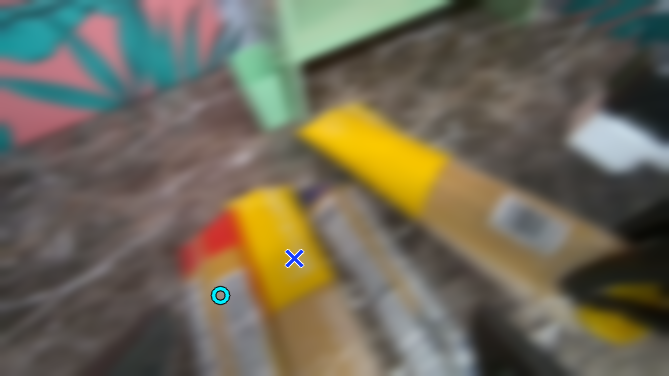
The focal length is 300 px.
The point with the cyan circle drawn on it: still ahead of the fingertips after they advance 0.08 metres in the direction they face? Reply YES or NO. YES
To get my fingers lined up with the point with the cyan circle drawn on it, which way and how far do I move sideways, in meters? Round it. That's 0.10 metres to the left.
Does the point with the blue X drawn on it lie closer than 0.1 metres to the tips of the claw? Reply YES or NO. NO
